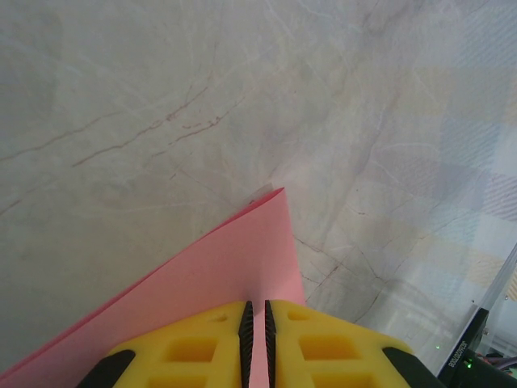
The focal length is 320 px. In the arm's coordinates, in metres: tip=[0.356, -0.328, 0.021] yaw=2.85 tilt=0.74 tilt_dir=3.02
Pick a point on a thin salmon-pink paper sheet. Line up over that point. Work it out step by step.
Thin salmon-pink paper sheet: pixel (245, 260)
Where the gripper would land: (250, 310)
Gap right in the picture ≈ -0.002 m
Gap up in the picture ≈ 0.018 m
Picture right, in the arm's axes = (cos(yaw), sin(yaw)) = (cos(2.85), sin(2.85)) = (-0.958, 0.287)
Picture up, in the arm's axes = (-sin(yaw), cos(yaw)) = (-0.287, -0.958)
Move = gap right * picture right + gap up * picture up = -0.002 * (-0.958, 0.287) + 0.018 * (-0.287, -0.958) = (-0.003, -0.018) m
New position = tip + move = (0.356, -0.328) + (-0.003, -0.018) = (0.353, -0.346) m
Length of the move = sqrt((-0.003)^2 + (-0.018)^2) = 0.018 m
Already lined up (within 0.02 m)? 0.018 < 0.02, so yes
